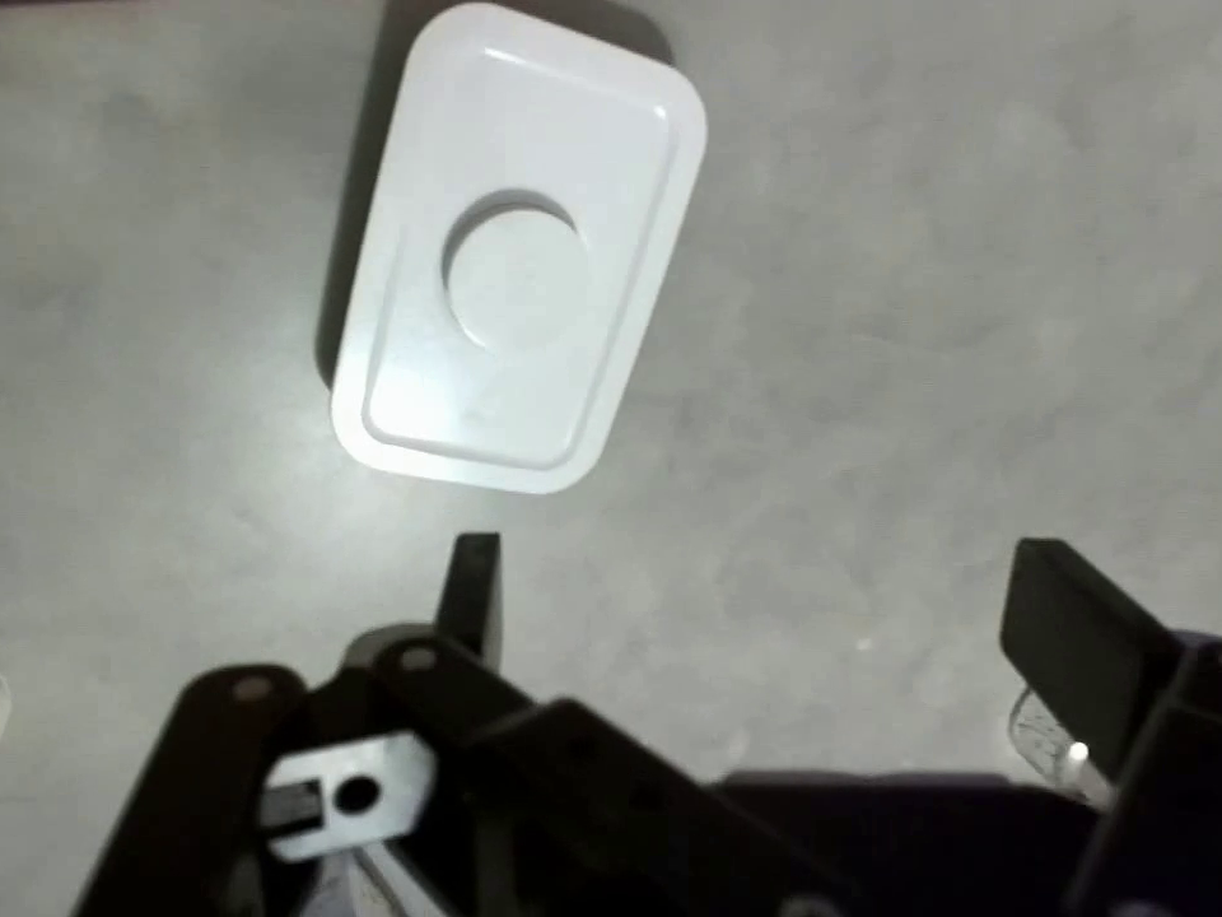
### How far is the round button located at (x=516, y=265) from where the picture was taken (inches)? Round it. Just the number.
14

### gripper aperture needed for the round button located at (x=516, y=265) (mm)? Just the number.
54

